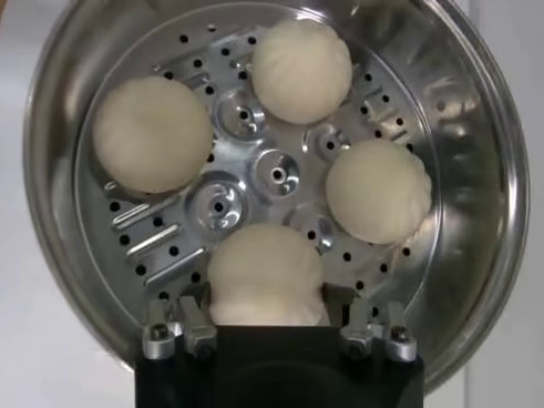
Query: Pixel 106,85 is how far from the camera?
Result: 0.240m, roughly.
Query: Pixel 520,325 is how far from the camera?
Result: 0.415m, roughly.
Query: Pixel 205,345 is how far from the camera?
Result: 0.144m, roughly.
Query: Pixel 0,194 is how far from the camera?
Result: 0.350m, roughly.
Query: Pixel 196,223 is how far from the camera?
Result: 0.250m, roughly.
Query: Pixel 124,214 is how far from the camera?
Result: 0.240m, roughly.
